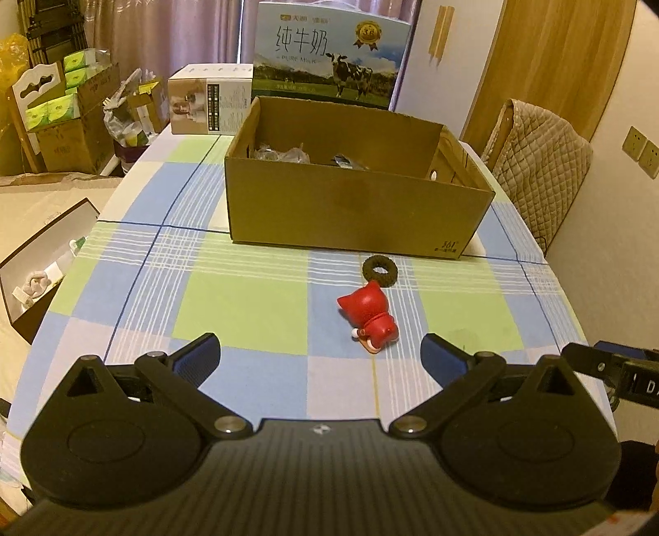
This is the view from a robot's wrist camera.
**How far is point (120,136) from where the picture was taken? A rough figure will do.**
919 millimetres

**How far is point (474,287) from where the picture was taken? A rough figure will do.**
408 millimetres

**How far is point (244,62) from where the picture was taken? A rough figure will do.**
1299 millimetres

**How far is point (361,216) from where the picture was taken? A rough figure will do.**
370 millimetres

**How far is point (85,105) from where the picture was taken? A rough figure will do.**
765 millimetres

